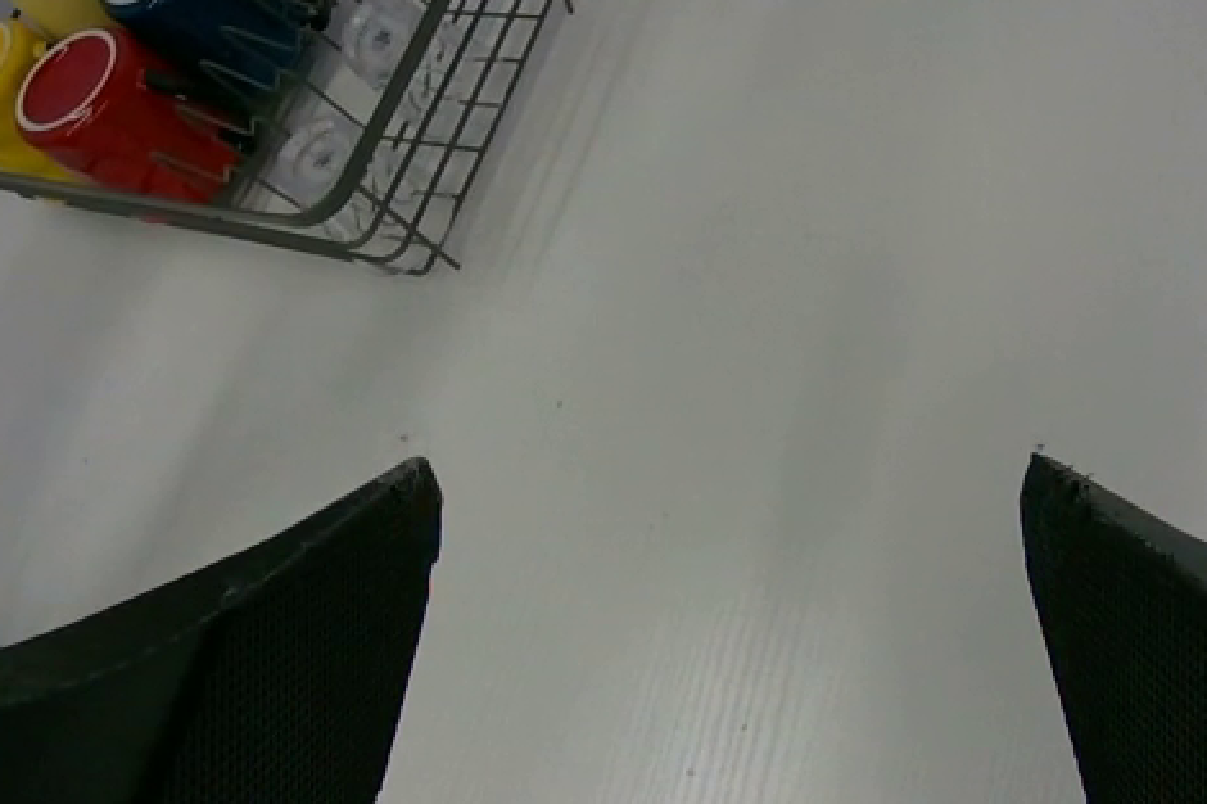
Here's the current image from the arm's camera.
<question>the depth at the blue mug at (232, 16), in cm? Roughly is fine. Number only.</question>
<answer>59</answer>
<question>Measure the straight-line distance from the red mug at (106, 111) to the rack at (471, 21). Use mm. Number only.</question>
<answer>202</answer>
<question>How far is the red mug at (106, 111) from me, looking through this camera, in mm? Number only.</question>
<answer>541</answer>
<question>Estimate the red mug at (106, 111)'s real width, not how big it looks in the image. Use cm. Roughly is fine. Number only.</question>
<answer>8</answer>
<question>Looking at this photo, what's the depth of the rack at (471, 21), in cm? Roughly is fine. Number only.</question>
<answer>58</answer>
